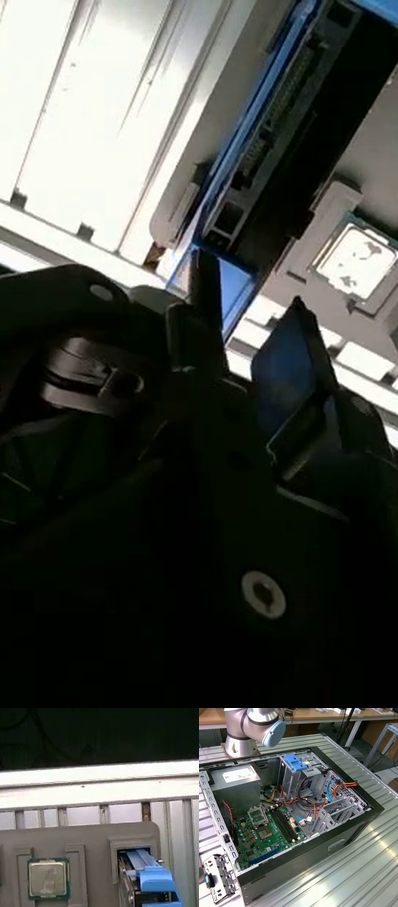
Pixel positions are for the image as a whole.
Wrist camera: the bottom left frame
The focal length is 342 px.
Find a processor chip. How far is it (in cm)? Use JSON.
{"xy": [48, 879], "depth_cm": 30.1}
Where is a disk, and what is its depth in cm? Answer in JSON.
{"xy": [152, 891], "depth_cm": 17.2}
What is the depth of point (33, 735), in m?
1.143
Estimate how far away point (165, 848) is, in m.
0.329
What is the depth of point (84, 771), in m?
0.321
